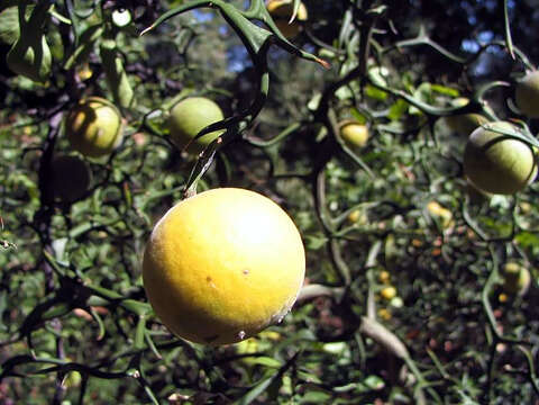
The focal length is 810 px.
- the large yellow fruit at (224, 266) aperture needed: 4.7 cm.
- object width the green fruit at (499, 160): 3.5 cm.
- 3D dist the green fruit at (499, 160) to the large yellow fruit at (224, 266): 18.4 cm.
